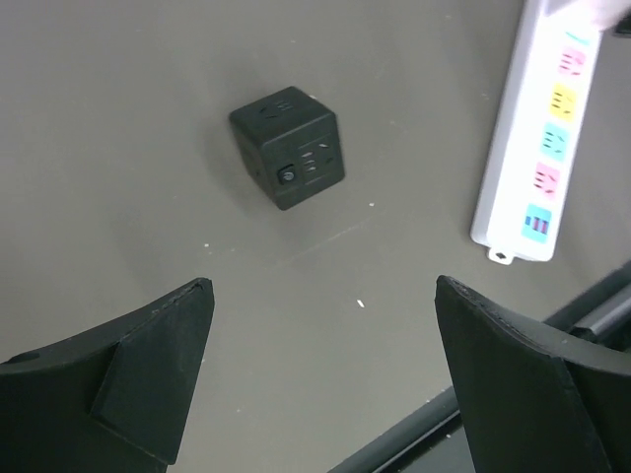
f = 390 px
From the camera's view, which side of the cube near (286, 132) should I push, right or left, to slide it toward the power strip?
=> Left
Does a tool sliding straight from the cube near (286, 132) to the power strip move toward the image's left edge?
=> No
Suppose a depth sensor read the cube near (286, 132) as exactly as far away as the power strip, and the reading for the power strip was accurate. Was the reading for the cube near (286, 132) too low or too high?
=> Too high
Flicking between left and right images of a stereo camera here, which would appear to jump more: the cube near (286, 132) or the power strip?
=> The cube
